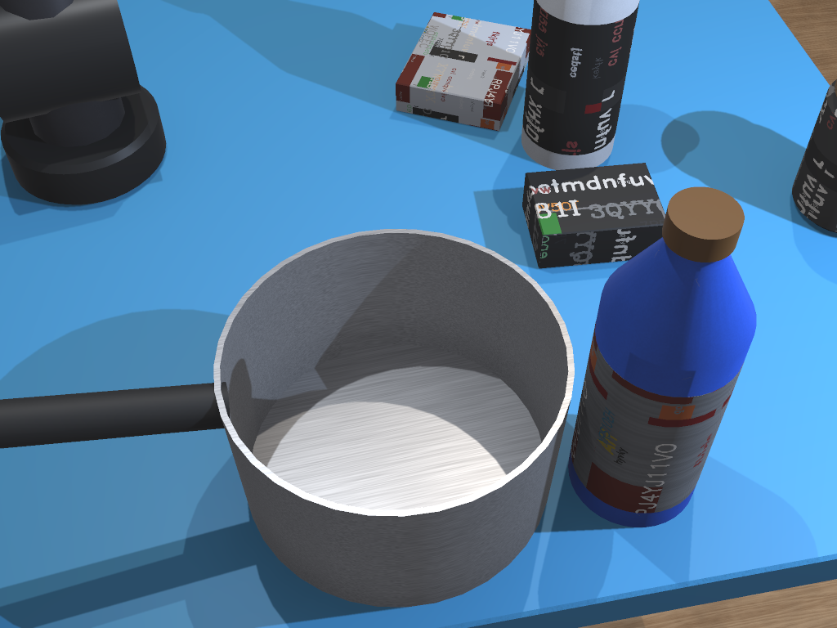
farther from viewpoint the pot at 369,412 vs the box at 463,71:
The box
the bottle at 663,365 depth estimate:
17 inches
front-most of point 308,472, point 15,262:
Point 308,472
